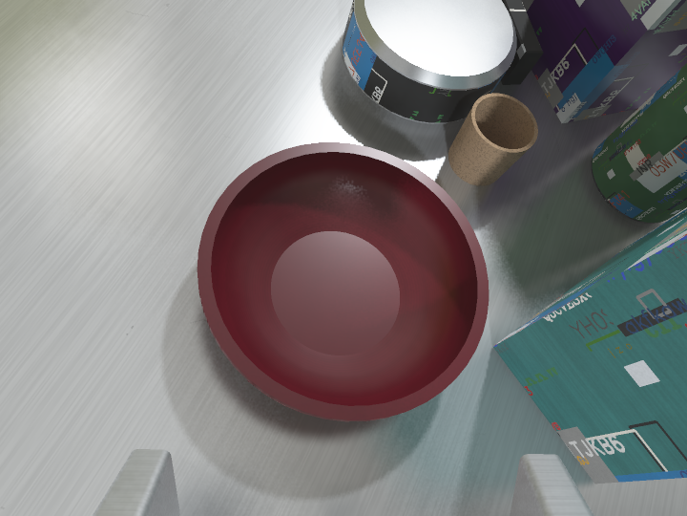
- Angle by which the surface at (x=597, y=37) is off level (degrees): 90
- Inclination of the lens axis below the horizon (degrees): 63
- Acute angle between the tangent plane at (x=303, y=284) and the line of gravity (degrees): 90
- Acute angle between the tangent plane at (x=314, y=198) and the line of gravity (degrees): 59
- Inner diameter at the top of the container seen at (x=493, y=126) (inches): 1.2
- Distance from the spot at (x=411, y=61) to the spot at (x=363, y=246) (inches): 3.5
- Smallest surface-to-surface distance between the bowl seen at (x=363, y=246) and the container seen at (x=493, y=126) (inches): 1.3
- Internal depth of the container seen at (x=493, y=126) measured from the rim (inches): 1.2
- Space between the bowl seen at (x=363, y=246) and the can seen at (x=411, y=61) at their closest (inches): 1.7
